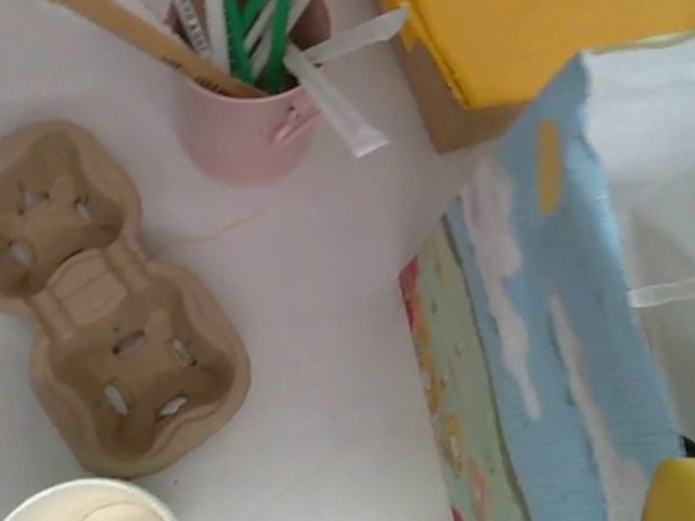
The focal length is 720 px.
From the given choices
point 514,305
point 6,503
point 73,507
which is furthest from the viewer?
point 6,503

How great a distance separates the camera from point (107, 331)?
1.309 feet

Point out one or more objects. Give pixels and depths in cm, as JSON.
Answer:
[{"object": "cardboard carrier", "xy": [91, 298], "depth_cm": 38.2}]

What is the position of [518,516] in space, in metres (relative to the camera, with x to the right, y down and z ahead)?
(0.072, 0.109, 0.317)

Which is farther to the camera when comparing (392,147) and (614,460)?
(392,147)

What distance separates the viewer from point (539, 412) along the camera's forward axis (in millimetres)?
276

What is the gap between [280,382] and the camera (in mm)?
437

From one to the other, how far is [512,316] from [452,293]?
3.14 inches

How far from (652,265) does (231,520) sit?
0.893ft

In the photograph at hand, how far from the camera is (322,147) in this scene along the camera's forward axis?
0.484 m

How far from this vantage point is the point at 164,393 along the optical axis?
0.414 m

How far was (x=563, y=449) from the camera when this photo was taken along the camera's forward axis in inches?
10.26

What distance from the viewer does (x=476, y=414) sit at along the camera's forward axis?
1.162 ft

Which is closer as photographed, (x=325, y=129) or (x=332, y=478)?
(x=332, y=478)

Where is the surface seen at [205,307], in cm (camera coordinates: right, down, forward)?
(-7.8, 2.6, 39.0)

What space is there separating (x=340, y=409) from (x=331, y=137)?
0.595ft

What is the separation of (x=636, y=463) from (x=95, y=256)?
291 millimetres

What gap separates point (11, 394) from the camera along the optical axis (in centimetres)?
40.8
